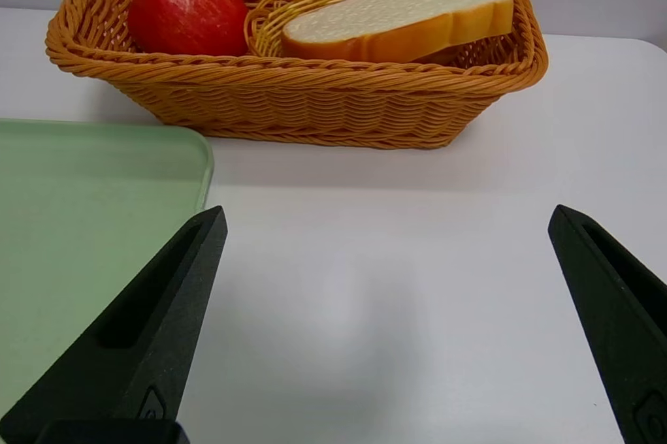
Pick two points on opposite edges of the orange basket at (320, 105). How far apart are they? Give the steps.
Real size ~ 26.8 cm
Edges: (73, 74), (544, 74)
Size in pixels = 544 - 73 = 471 px
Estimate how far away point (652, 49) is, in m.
0.427
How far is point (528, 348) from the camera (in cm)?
24.4
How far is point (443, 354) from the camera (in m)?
0.239
